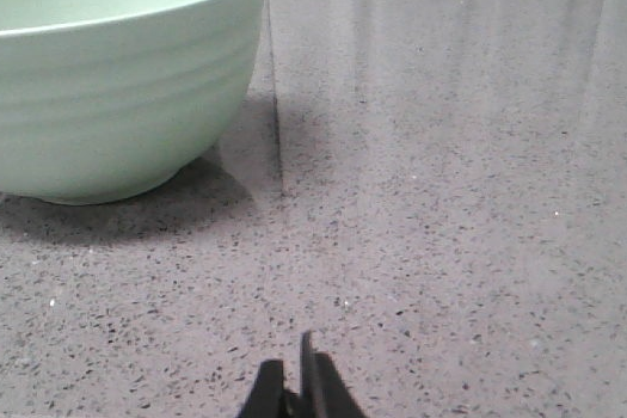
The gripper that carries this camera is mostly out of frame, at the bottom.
Operator: How far does the hand have to reach forward to get level with the bowl at (75, 100)? A rough figure will do. Write numbers in words.
Robot: Twelve centimetres
Operator: By how much, and which way, is the bowl at (75, 100) off to the side of the gripper? A rough figure will do. Write numbers in words.
Robot: Left: eight centimetres
Operator: Figure out if the end effector must move up or down in its own image frame to point at the bowl at (75, 100).
Robot: Up
